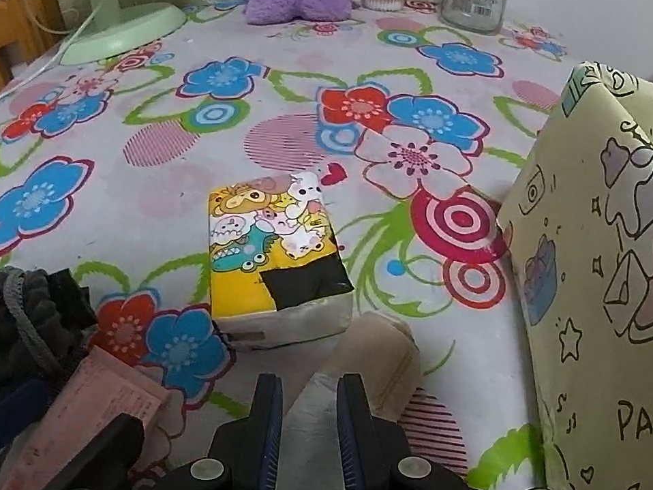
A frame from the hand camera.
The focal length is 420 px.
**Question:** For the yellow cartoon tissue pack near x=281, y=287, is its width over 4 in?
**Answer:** nope

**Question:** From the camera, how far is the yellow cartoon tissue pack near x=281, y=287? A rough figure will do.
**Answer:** 15 cm

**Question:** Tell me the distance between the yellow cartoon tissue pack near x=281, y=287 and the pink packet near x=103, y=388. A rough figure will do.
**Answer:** 8 cm

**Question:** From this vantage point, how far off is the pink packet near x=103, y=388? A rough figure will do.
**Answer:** 14 cm

